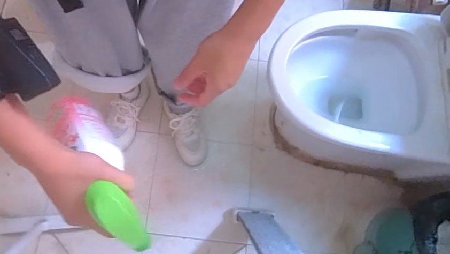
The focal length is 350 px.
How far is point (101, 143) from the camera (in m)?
0.393
